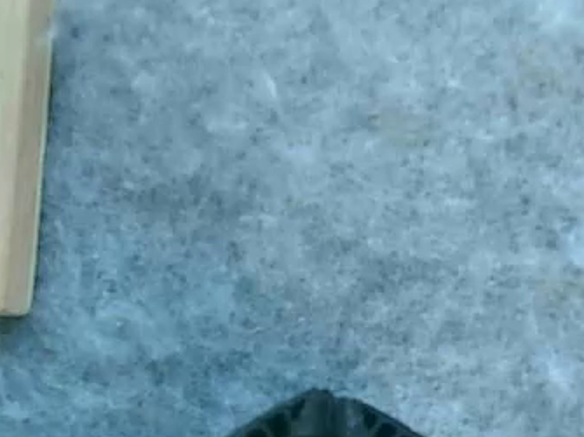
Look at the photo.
The spot at <93, 213> — depth? 148 millimetres.
The spot at <553, 187> — depth? 131 millimetres.
The spot at <74, 197> — depth? 149 millimetres.
The spot at <475, 145> — depth? 135 millimetres.
The spot at <448, 11> — depth? 140 millimetres.
